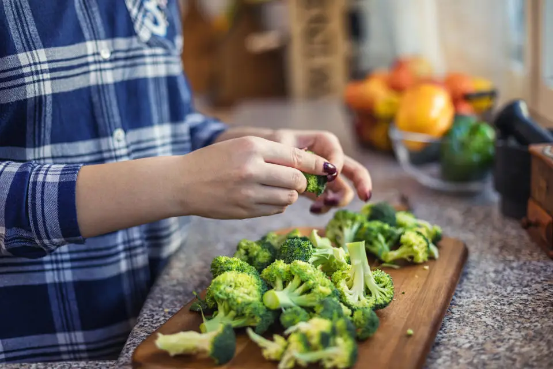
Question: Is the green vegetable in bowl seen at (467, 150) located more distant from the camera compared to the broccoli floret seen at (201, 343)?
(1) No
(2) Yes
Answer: (2) Yes

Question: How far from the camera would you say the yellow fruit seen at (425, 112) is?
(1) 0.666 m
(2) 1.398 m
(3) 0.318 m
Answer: (2) 1.398 m

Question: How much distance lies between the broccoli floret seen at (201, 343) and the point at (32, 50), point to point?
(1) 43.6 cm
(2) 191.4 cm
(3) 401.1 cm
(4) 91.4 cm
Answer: (1) 43.6 cm

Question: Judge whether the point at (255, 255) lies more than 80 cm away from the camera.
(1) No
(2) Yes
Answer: (2) Yes

